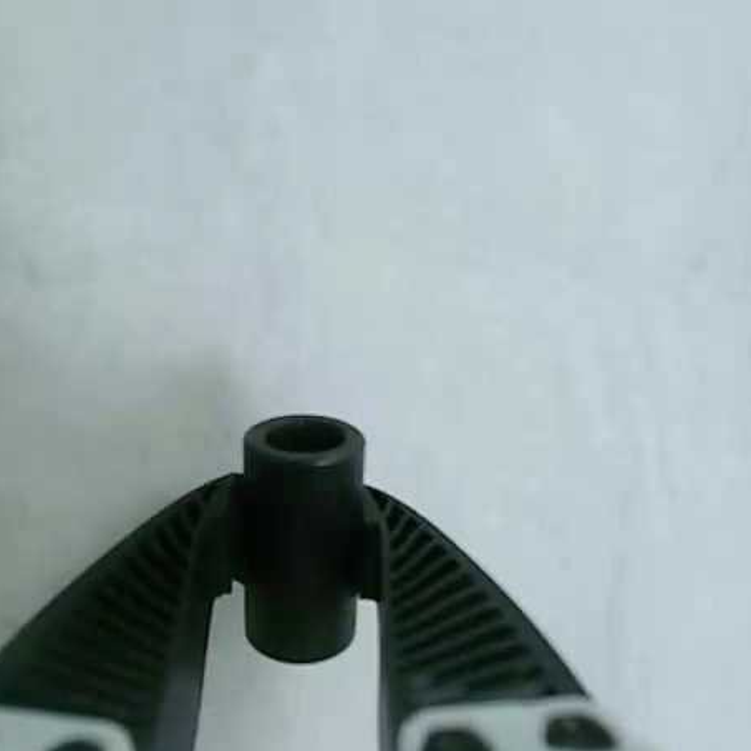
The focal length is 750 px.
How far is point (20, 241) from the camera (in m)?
0.15
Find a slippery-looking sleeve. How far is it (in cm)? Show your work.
Pixel: (304, 463)
Endpoints: (308, 416), (308, 662)
Size in pixels = 662 − 416 = 246 px
Physical size ≈ 4.0 cm
Distance = focal length × physical size ÷ size in pixels = 750 × 4.0 ÷ 246 = 12.2 cm
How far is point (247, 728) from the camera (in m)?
0.14
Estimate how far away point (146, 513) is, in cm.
14.5
